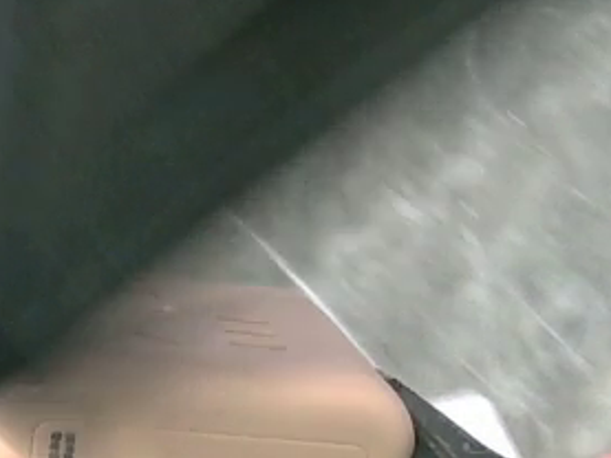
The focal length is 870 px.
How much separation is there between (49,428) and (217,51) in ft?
0.158

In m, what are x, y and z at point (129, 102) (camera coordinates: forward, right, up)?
(0.084, -0.017, 0.012)

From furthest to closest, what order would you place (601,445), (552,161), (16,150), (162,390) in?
1. (552,161)
2. (601,445)
3. (162,390)
4. (16,150)

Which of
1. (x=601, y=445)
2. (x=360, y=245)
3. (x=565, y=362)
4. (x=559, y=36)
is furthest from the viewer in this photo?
(x=559, y=36)

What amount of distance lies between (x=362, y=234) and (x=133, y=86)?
1.144 ft

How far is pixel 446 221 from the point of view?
43.4cm

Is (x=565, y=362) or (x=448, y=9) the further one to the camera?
(x=565, y=362)

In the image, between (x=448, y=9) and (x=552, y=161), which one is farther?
(x=552, y=161)

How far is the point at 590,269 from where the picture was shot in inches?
16.23

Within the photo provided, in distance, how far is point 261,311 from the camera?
0.144m

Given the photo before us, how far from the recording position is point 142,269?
8.7 centimetres

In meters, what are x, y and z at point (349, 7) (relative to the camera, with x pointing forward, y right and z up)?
(0.091, 0.004, 0.023)

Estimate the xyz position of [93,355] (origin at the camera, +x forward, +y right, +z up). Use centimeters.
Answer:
(11.1, -2.8, -1.7)

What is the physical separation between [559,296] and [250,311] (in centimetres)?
28.9

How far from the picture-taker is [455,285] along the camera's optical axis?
0.409 metres

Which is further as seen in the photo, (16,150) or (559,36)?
(559,36)

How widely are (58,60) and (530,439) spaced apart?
0.317 m

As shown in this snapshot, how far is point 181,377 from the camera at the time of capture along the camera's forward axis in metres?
0.106

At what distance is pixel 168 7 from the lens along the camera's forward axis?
0.085 meters

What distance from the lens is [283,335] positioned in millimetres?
130

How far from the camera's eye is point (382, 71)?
3.68 inches
